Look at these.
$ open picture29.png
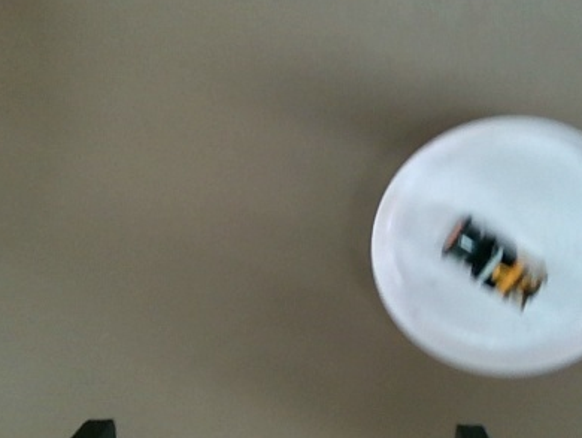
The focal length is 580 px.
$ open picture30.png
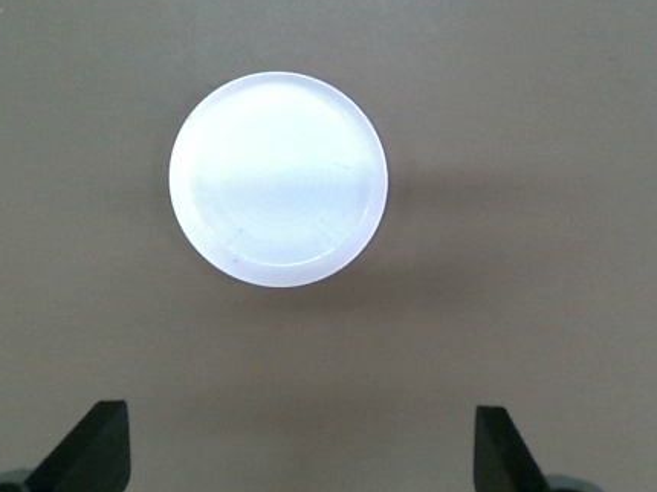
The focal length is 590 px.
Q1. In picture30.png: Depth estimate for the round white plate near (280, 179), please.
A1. 51.3 centimeters.

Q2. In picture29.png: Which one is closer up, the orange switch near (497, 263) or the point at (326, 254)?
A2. The orange switch near (497, 263).

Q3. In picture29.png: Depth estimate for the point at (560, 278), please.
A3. 39.3 centimeters.

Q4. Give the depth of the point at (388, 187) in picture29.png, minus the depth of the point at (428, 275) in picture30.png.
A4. -14.1 centimeters.

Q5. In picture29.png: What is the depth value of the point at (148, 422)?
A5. 54.2 centimeters.

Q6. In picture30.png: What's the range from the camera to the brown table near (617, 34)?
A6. 48.4 centimeters.

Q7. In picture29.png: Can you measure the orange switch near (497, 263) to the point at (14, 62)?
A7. 39.8 centimeters.

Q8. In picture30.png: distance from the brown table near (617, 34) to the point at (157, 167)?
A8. 41.2 centimeters.

